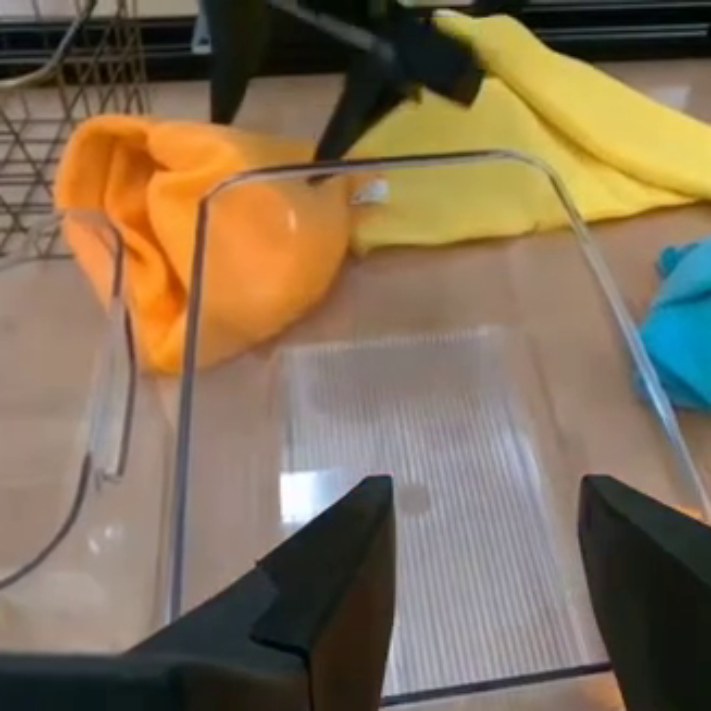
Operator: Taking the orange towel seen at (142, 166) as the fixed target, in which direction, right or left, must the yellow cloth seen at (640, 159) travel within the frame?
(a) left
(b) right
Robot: a
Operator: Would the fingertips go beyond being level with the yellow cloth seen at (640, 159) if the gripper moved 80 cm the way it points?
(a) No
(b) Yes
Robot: b
